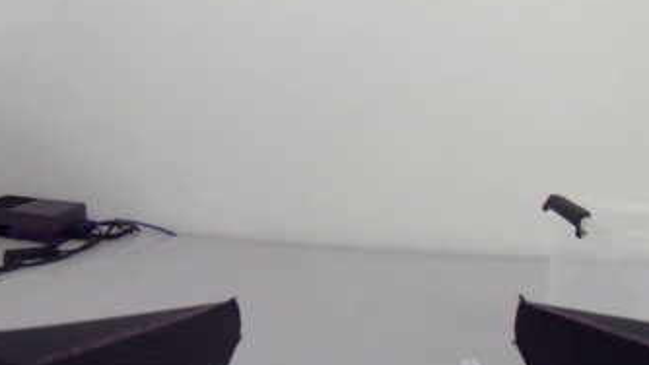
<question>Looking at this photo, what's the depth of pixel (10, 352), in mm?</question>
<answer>roughly 46 millimeters</answer>
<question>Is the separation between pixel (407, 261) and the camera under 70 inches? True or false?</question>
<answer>true</answer>
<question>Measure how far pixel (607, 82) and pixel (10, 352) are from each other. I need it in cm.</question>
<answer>roughly 91.8 centimeters</answer>
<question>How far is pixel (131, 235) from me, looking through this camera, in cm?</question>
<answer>roughly 79.1 centimeters</answer>
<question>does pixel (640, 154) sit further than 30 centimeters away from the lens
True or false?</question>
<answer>true</answer>
